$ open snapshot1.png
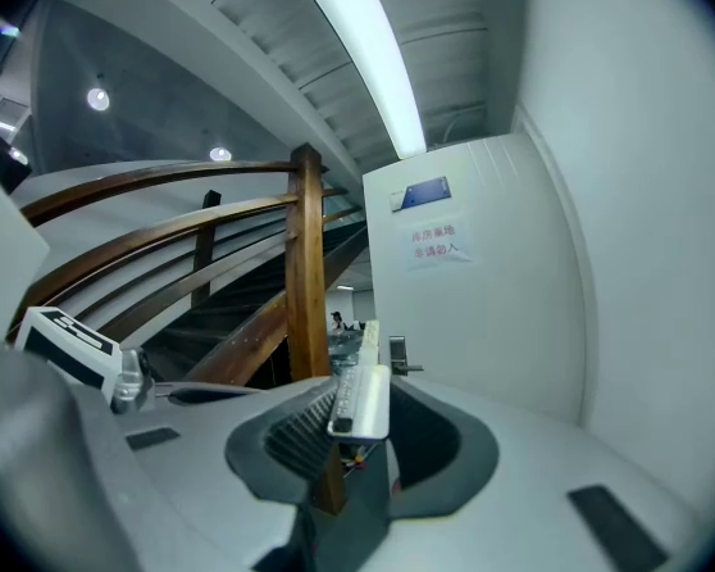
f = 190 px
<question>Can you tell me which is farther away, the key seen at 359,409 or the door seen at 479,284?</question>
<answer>door</answer>
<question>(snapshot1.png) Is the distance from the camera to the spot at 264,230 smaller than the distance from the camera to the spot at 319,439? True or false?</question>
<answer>False</answer>
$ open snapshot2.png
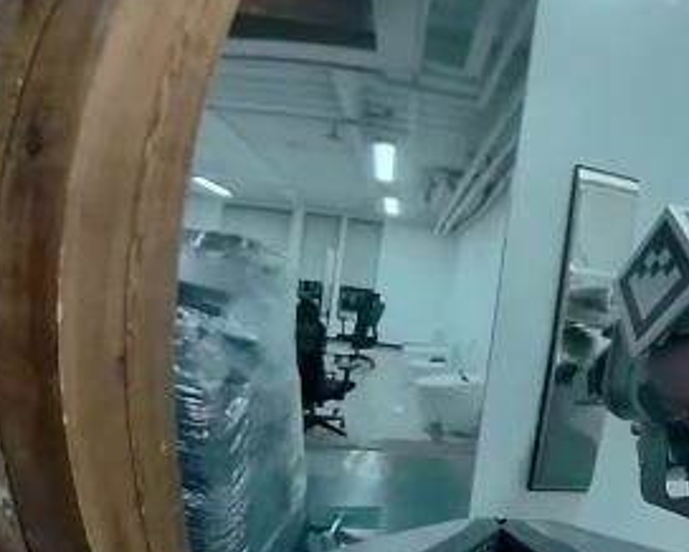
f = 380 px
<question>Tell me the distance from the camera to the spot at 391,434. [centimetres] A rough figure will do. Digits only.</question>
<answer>292</answer>
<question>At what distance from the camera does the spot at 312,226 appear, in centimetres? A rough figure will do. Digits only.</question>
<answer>389</answer>
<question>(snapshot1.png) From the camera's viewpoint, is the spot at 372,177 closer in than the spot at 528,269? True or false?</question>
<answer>False</answer>
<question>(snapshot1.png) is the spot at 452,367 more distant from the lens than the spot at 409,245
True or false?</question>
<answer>False</answer>
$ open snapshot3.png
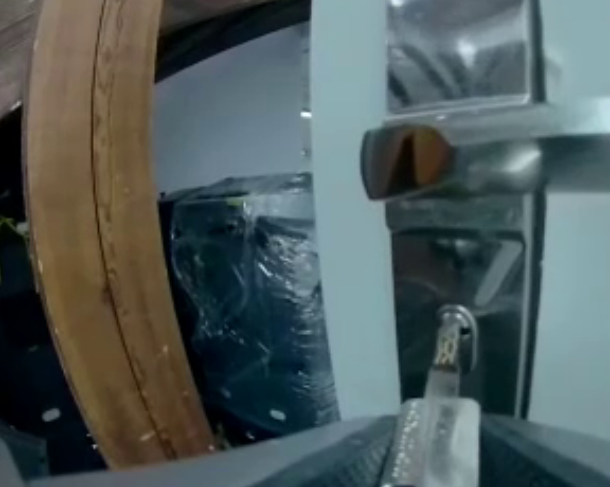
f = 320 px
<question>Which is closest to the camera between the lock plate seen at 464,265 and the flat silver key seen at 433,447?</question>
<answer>flat silver key</answer>
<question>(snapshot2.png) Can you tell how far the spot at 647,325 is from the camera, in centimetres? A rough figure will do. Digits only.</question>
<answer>15</answer>
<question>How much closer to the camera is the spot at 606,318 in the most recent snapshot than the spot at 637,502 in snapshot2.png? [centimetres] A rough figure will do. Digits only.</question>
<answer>18</answer>
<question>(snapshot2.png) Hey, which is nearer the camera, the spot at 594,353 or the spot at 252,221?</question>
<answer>spot at 594,353</answer>
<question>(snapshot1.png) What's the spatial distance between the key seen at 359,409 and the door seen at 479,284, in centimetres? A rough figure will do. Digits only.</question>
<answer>76</answer>
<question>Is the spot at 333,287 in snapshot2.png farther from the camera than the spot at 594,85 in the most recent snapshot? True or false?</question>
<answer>True</answer>
